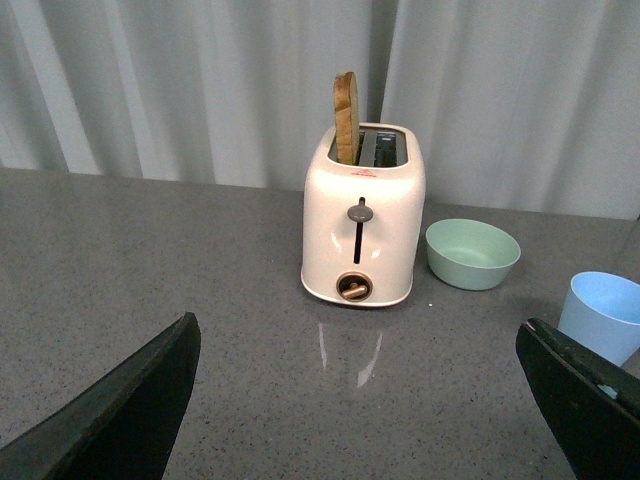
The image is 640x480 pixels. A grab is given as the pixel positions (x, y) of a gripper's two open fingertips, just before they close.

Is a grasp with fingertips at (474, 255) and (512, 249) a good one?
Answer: Yes

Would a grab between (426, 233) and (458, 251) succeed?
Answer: Yes

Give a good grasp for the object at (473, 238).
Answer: [[483, 263], [531, 268]]

